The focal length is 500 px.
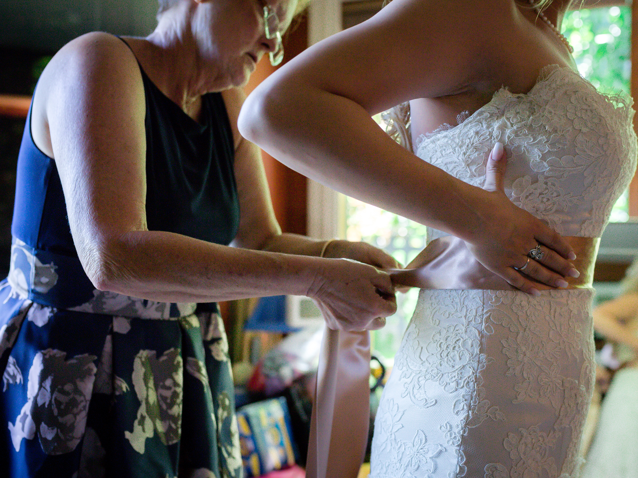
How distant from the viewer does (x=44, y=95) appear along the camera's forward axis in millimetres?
833

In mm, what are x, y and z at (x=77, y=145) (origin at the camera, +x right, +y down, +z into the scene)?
(-343, -133, 715)

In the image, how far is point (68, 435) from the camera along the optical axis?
2.62ft

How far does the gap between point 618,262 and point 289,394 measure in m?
2.16

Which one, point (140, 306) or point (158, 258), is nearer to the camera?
point (158, 258)

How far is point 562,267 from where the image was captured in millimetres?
738

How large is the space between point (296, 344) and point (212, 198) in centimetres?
242

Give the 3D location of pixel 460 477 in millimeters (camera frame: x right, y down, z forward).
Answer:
(199, 335, 703)

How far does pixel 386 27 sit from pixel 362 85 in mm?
83

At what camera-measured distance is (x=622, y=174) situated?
2.61 ft

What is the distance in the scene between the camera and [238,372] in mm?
3139

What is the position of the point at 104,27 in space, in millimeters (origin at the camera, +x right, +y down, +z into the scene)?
(-858, -845, 2012)

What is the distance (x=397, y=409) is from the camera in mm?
798

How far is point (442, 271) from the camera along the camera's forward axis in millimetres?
803

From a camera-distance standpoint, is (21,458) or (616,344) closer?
(21,458)

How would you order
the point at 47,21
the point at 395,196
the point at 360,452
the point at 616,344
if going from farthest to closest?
the point at 616,344 > the point at 47,21 > the point at 360,452 > the point at 395,196

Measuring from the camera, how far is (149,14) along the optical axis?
2.14 meters

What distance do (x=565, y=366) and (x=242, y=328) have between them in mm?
2650

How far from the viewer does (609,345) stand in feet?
9.18

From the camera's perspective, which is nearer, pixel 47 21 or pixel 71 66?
pixel 71 66

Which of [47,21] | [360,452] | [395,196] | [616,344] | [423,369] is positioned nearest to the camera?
[395,196]

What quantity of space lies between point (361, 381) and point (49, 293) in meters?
0.57

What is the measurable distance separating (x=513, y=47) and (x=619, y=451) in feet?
9.20
